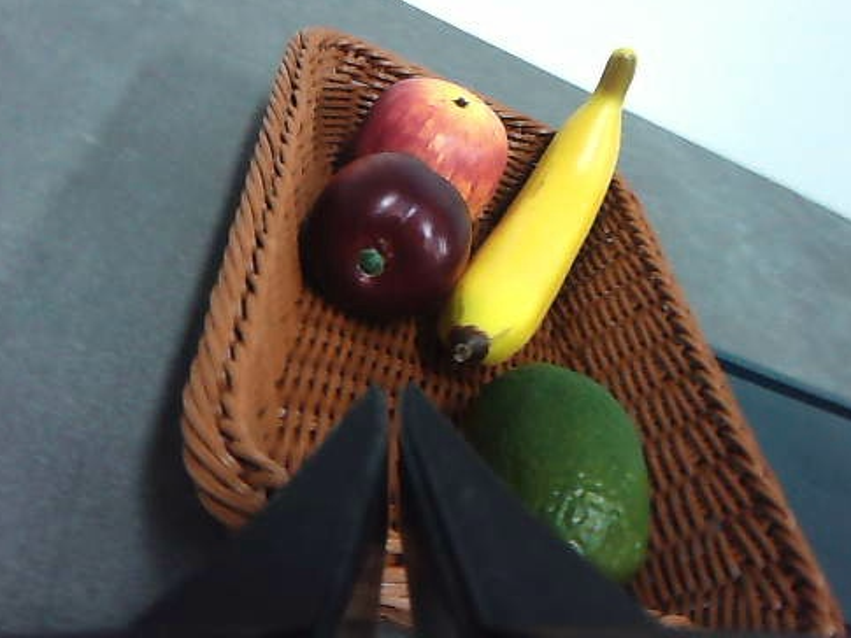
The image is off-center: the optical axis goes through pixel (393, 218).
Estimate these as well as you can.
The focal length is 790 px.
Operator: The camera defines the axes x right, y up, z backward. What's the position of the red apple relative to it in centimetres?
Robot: (1.9, 3.6, -34.3)
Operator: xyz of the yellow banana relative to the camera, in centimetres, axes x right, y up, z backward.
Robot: (6.6, -0.4, -35.3)
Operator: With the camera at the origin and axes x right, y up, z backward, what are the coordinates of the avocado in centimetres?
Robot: (5.2, -7.2, -23.4)
